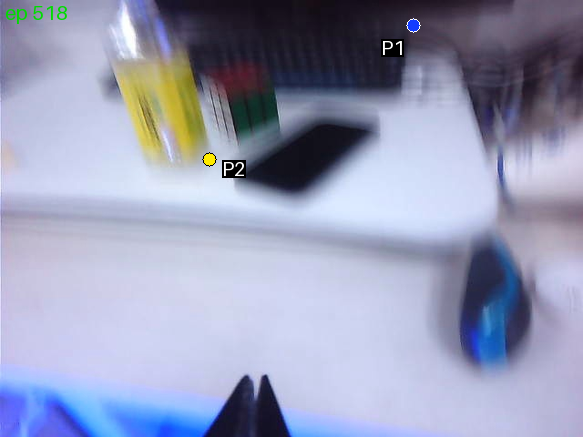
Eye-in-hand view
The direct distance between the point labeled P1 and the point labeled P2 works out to 39.7 centimetres.
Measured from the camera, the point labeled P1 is 61.3 centimetres away.
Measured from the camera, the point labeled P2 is 41.1 centimetres away.
